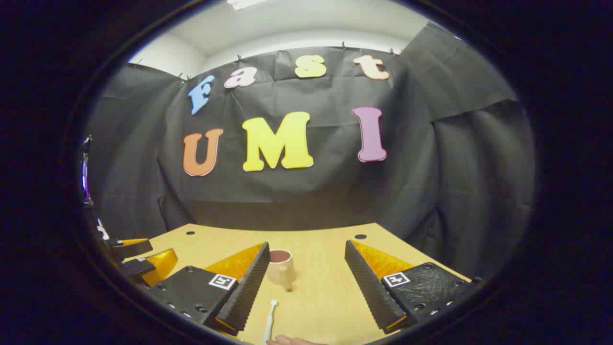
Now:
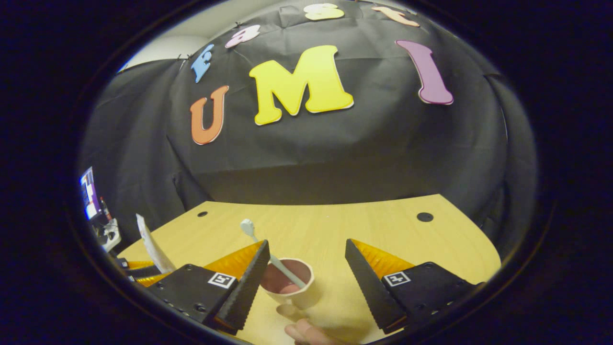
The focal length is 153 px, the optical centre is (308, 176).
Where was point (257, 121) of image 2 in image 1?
[245, 168]
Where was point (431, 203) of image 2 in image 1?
[368, 229]
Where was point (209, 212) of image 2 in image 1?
[196, 231]
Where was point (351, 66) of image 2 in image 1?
[316, 133]
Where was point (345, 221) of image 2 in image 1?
[304, 240]
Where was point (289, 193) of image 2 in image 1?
[263, 222]
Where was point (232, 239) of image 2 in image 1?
[225, 252]
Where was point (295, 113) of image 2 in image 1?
[273, 166]
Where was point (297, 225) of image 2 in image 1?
[271, 243]
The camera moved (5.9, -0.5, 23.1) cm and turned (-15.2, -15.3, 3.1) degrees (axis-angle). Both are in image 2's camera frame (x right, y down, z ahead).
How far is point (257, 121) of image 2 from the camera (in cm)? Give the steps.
Same point in image 1: (245, 168)
Lens distortion: too large to triangulate
Depth ≈ 50.7 cm
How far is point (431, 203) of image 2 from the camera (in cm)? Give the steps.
Same point in image 1: (368, 229)
Lens distortion: too large to triangulate
Depth ≈ 38.5 cm
